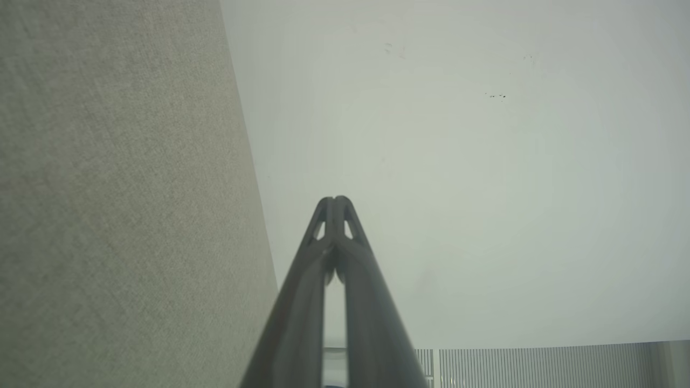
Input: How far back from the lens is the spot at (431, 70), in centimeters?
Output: 54.5 cm
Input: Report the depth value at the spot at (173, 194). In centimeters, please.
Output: 21.0 cm
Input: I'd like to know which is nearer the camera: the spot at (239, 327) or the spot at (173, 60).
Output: The spot at (173, 60)
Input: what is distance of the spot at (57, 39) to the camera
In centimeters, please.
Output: 12.0 cm
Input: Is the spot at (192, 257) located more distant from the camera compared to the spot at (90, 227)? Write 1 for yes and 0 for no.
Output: 1
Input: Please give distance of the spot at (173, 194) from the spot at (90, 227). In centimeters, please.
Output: 7.1 cm
